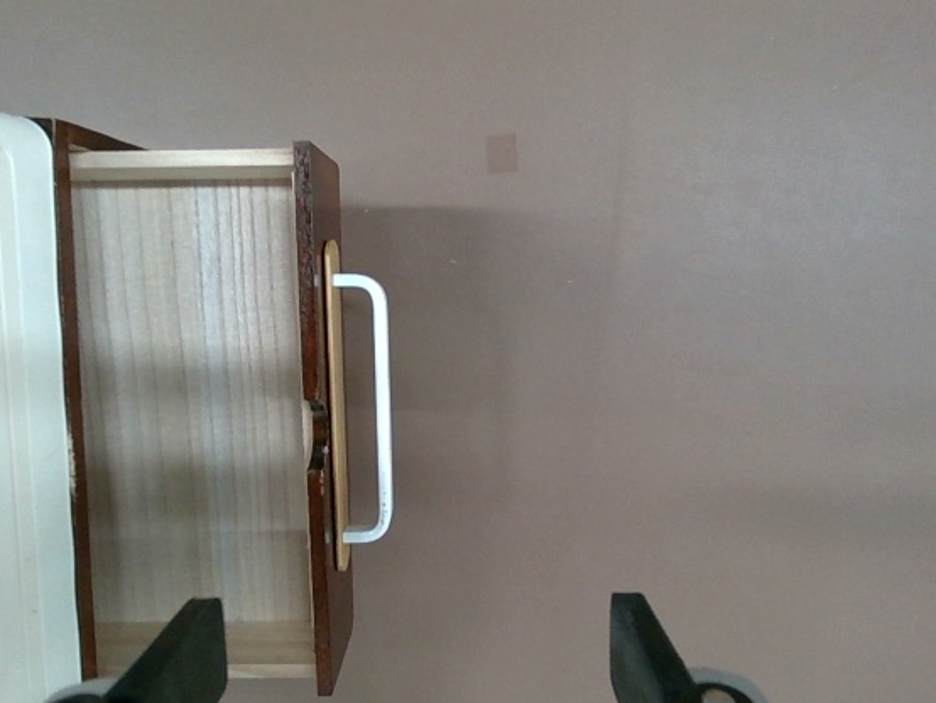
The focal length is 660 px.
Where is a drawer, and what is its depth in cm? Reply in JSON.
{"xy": [198, 296], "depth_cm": 40.7}
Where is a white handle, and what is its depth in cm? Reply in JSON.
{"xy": [342, 279], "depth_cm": 39.2}
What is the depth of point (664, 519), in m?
0.559
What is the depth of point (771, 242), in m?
0.521
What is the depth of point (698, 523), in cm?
55.8
